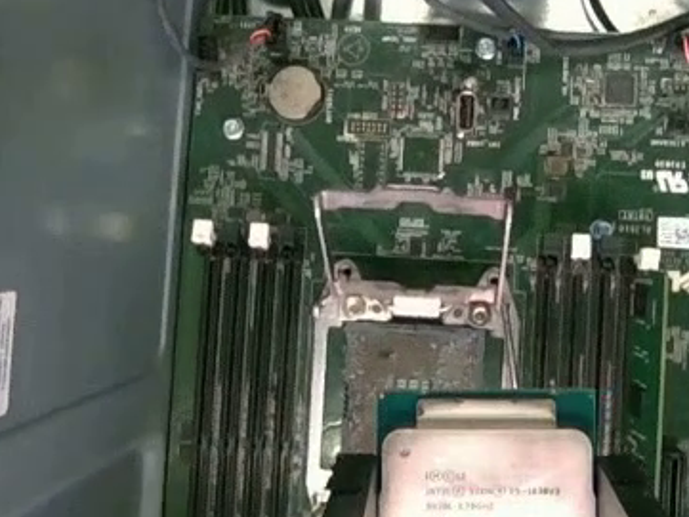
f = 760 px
**Question:** What's the range from the camera to the spot at column 151, row 29?
**Answer:** 26.0 cm.

**Question:** What's the range from the camera to the spot at column 12, row 117?
**Answer:** 18.8 cm.

**Question:** What's the range from the camera to the spot at column 386, row 142?
**Answer:** 28.6 cm.

**Question:** What's the range from the camera to the spot at column 128, row 502?
**Answer:** 28.2 cm.

**Question:** What's the range from the camera to the spot at column 418, row 498?
**Answer:** 15.5 cm.

**Question:** What's the range from the camera to the spot at column 39, row 100?
**Answer:** 19.8 cm.

**Question:** How far from the camera would you say the spot at column 146, row 311 is?
**Answer:** 27.8 cm.

